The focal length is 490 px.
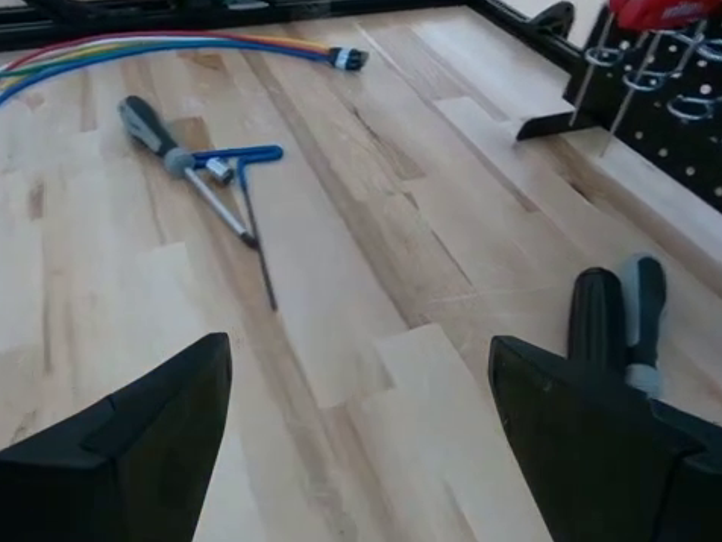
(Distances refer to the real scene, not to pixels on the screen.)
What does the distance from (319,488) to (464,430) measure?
3.20 inches

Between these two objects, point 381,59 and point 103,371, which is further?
point 381,59

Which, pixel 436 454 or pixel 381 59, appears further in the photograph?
pixel 381 59

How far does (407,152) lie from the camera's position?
433 millimetres

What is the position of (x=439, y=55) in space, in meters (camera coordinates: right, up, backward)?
(0.089, 0.250, -0.579)

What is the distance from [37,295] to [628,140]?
1.522ft

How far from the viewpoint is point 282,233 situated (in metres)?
0.346

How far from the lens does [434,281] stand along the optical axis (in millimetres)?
330

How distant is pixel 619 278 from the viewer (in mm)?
314

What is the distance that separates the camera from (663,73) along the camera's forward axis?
0.379 meters

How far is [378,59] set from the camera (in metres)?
0.557

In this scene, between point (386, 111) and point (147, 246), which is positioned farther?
point (386, 111)

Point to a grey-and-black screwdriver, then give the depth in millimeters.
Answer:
(184,157), 370 millimeters

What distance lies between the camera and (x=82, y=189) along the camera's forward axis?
1.176 ft

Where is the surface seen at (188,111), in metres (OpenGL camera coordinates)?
(-0.162, 0.149, -0.447)

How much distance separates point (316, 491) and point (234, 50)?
1.600ft

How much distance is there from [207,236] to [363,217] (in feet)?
0.375

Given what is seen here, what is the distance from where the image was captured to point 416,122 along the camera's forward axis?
0.469 metres
